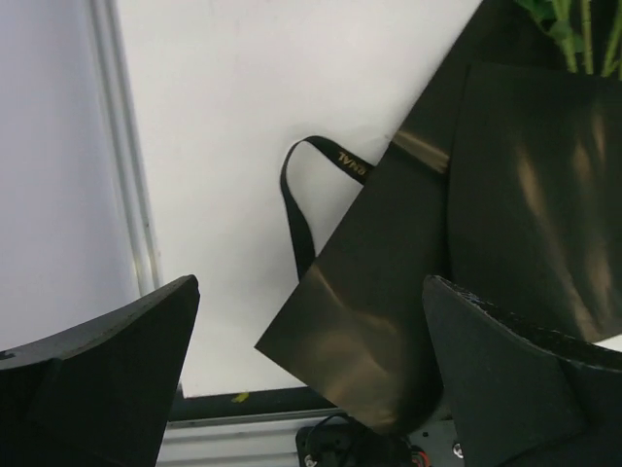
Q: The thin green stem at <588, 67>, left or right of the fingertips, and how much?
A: It's 0.275 metres right.
